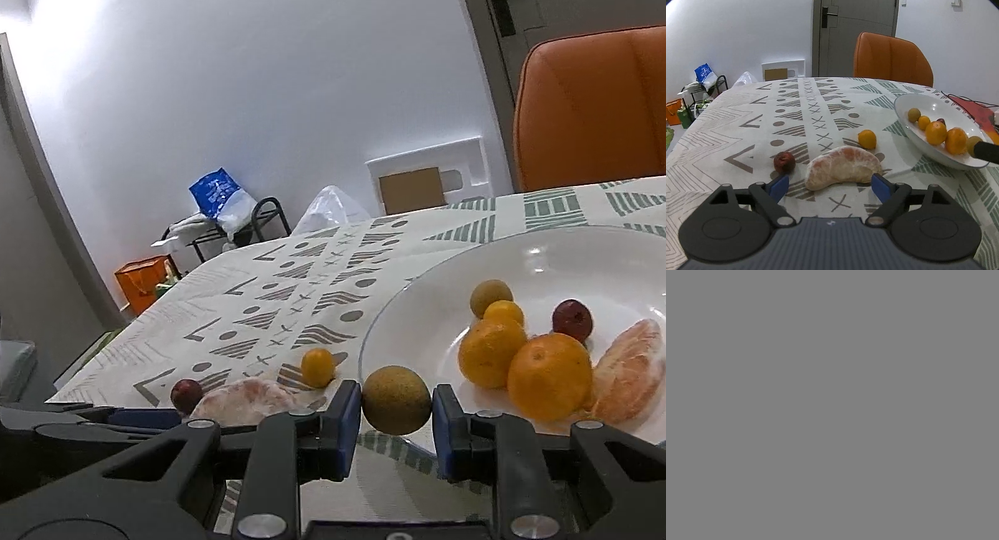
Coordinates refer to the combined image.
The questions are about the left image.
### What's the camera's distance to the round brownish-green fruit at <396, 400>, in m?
0.13

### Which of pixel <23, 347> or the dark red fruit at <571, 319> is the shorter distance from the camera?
dark red fruit at <571, 319>

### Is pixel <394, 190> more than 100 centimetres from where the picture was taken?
Yes

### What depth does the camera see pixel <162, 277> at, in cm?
242

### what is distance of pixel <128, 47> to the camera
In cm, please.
200

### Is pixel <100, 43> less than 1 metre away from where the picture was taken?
No

